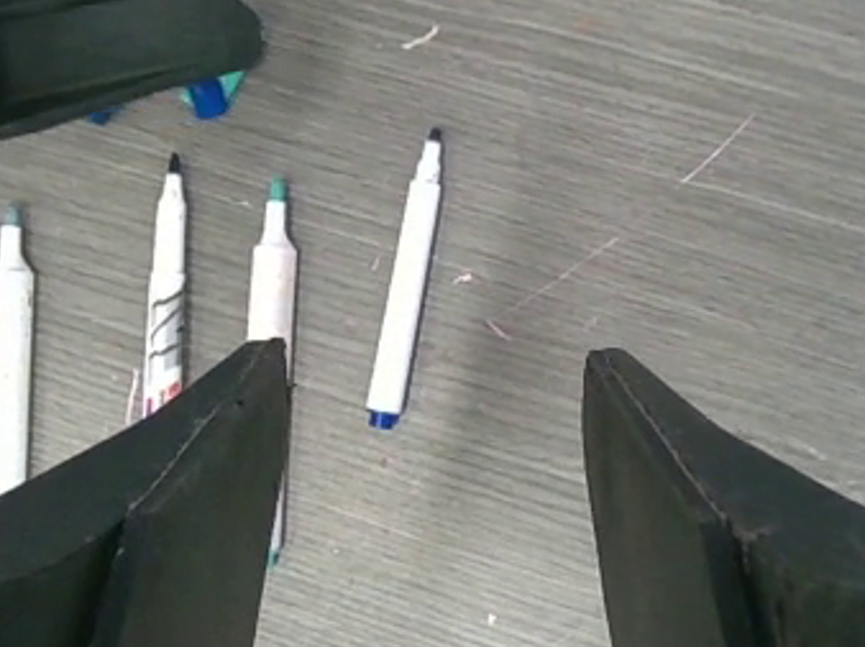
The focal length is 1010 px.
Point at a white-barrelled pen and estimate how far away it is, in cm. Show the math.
Pixel: (395, 351)
Endpoints: (380, 428), (438, 132)
Size in the image = sqrt((438 - 380)**2 + (428 - 132)**2) = 302 px
Actual size ~ 8.7 cm
Depth = focal length * actual size / size in the image = 1010 * 8.7 / 302 = 29.1 cm
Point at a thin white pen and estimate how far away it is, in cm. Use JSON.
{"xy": [8, 349], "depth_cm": 29.4}
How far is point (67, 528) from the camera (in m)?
0.079
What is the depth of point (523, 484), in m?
0.286
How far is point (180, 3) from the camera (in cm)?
22.7
